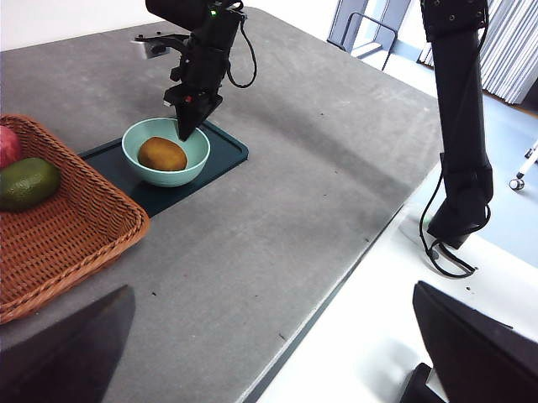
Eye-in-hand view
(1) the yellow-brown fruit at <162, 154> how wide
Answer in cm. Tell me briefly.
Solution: 7.0 cm, roughly.
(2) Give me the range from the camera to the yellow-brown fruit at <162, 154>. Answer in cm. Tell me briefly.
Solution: The camera is 55.6 cm from the yellow-brown fruit at <162, 154>.
